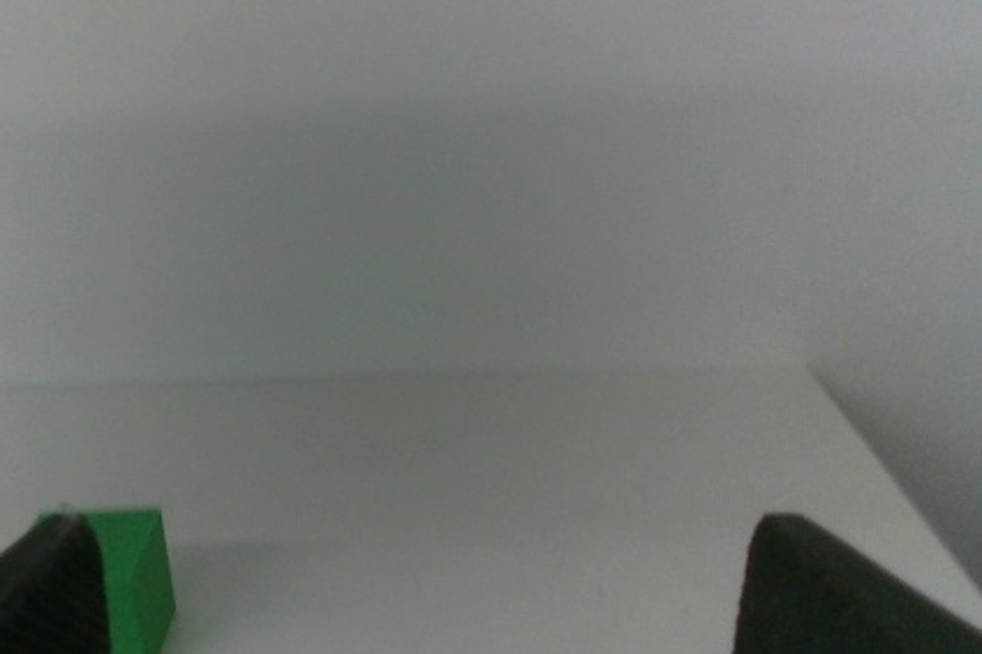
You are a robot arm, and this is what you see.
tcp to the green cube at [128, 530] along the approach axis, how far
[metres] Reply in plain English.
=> 0.257 meters from the fingertips.
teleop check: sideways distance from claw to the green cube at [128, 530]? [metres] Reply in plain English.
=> Best guess: 0.102 meters left.
